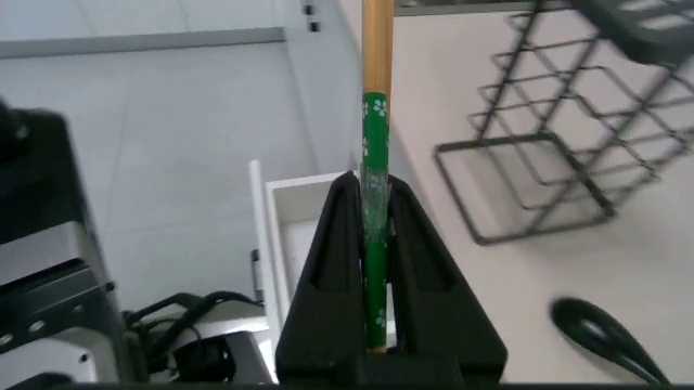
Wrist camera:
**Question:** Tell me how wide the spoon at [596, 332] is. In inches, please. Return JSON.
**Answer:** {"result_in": 1.2}

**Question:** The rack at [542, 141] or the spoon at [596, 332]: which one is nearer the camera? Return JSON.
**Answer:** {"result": "spoon"}

